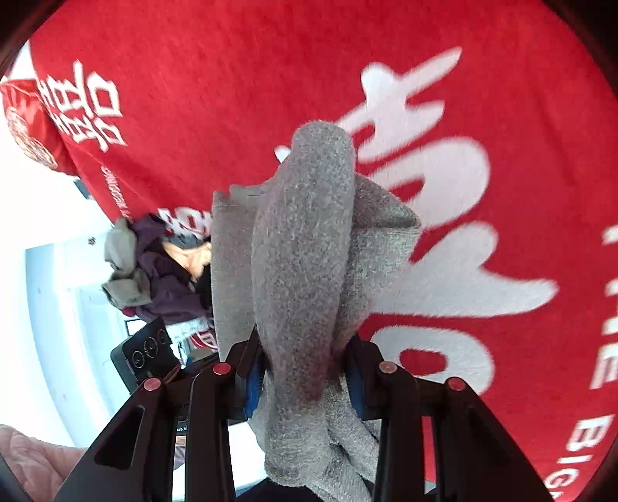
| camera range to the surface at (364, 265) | 0.097 m |
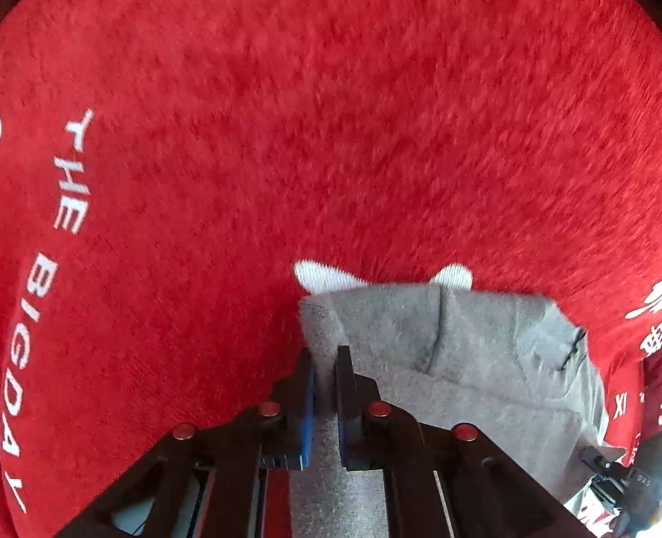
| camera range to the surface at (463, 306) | 0.169 m |
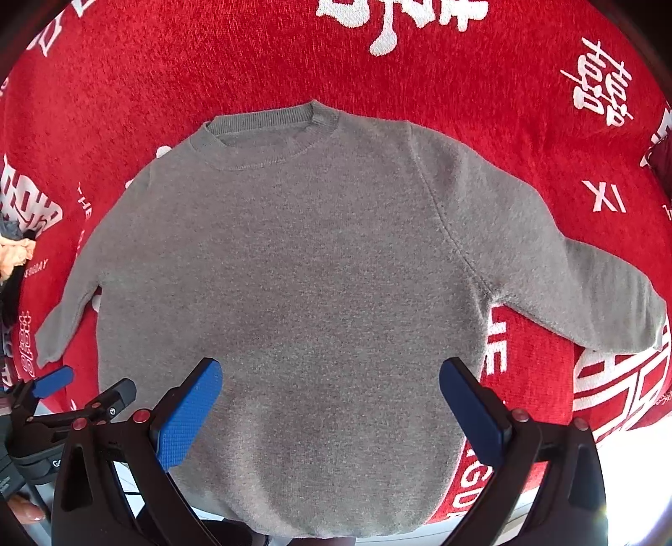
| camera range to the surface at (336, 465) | 0.167 m |
